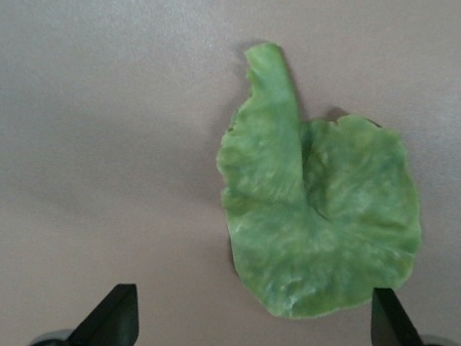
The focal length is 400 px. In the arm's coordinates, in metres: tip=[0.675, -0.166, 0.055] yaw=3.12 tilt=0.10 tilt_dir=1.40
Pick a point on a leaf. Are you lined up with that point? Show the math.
Leaf: pixel (321, 200)
Where the gripper would land: (262, 252)
Error right in the picture ≈ 0.031 m
Error up in the picture ≈ 0.029 m
Picture right, in the arm's axes = (cos(yaw), sin(yaw)) = (cos(3.12), sin(3.12)) = (-1.000, 0.022)
Picture up, in the arm's axes = (-sin(yaw), cos(yaw)) = (-0.022, -1.000)
Move = error right × picture right + error up × picture up = 0.031 × (-1.000, 0.022) + 0.029 × (-0.022, -1.000) = (-0.032, -0.028) m
Goal = tip + move = (0.675, -0.166) + (-0.032, -0.028) = (0.643, -0.194) m
Distance to move = √((-0.032)² + (-0.028)²) = 0.043 m
Lined up (within 0.02 m)? 0.043 ≥ 0.02, so no
